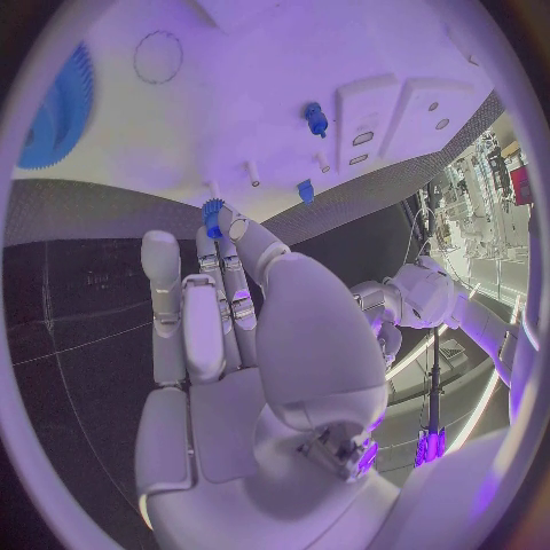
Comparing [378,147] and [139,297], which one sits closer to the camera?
[378,147]

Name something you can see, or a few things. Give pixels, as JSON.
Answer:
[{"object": "board", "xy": [228, 103]}, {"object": "blue gear", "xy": [55, 109]}]

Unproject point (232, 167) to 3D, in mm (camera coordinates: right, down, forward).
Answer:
(-36, -79, 128)

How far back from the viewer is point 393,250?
0.572m

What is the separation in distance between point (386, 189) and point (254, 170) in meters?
0.367

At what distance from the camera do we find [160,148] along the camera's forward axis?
7.7 centimetres

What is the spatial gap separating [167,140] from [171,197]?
2.55 inches

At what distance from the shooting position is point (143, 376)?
0.448m

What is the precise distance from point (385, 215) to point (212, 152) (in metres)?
0.737

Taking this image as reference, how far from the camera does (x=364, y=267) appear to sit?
0.625 metres

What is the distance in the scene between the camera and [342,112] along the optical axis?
8.7 centimetres

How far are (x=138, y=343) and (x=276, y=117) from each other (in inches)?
28.86

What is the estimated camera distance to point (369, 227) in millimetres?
589

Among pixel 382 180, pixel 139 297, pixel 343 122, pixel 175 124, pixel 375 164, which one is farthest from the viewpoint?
pixel 139 297

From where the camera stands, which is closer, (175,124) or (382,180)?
(175,124)

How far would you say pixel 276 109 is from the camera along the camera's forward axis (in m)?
0.084

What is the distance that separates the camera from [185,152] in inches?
3.58

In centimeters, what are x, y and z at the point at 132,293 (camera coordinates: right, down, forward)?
(-56.0, 6.3, 47.5)
